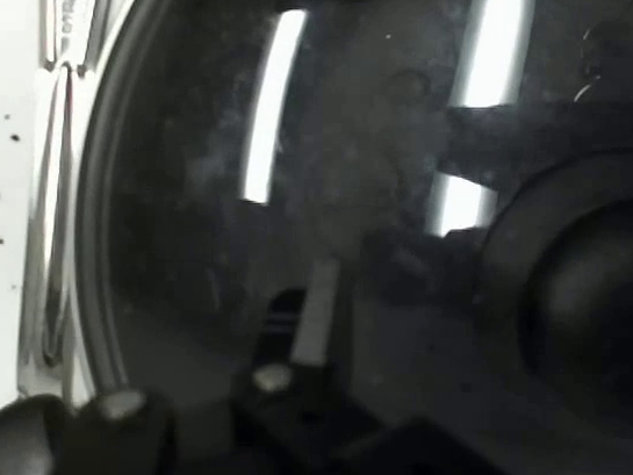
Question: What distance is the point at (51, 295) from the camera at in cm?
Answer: roughly 35.3 cm

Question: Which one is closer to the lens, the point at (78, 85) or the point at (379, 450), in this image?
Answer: the point at (379, 450)

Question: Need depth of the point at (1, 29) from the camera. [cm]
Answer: roughly 34.4 cm

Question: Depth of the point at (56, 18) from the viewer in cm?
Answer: roughly 33.8 cm

